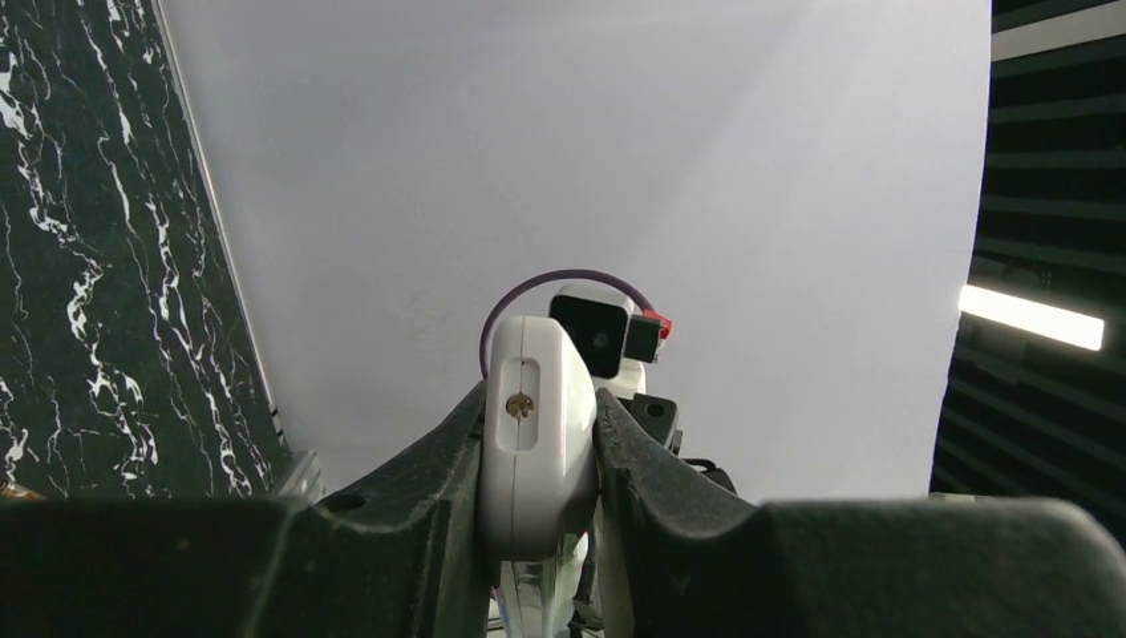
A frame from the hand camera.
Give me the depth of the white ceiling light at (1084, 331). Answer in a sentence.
That's 193.3 centimetres.

